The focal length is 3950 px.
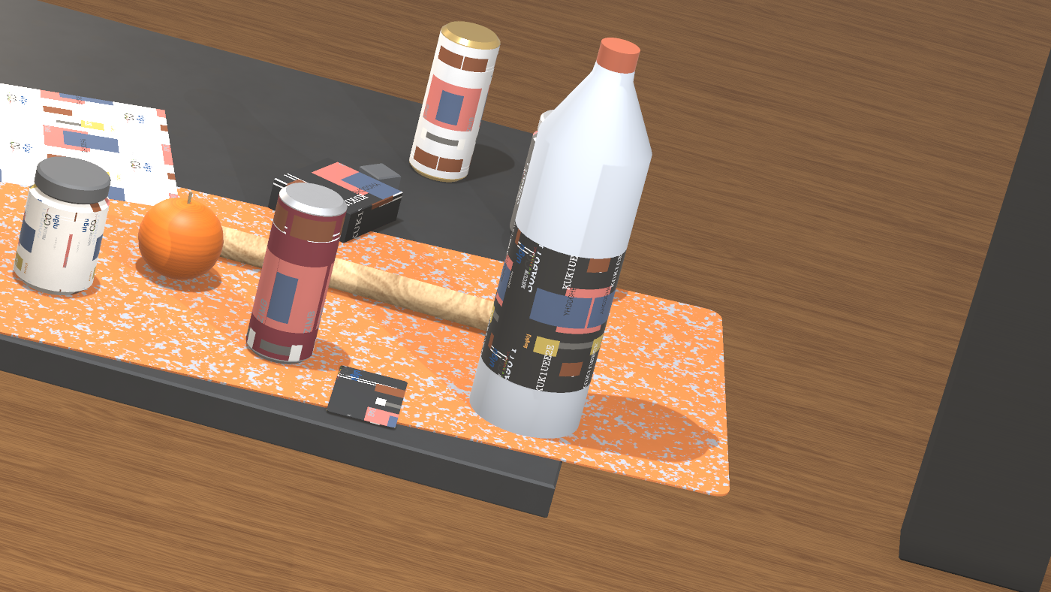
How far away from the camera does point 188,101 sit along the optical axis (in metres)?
3.49

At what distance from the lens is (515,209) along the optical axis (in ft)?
11.08

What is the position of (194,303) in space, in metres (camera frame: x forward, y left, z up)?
(3.107, 0.261, -0.006)

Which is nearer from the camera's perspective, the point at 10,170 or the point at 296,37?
the point at 10,170

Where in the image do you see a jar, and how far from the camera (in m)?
[63, 226], 3.031 m

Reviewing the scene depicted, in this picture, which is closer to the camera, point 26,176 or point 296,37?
point 26,176

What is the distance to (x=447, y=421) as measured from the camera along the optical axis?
3.02 meters

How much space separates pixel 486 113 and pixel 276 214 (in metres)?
3.15

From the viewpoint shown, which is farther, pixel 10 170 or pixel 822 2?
pixel 822 2

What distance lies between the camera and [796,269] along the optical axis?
19.250 feet

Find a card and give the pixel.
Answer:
(367, 397)

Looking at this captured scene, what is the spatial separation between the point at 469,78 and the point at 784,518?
1.79 m

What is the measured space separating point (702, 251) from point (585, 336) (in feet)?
9.34

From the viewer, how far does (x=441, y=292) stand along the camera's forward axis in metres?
3.18

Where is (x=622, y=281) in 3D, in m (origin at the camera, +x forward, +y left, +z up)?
(5.672, -0.140, 0.021)

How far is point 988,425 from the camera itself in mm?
4977

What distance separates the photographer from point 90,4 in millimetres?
6163

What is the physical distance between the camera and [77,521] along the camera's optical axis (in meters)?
4.64

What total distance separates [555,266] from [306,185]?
0.21 metres
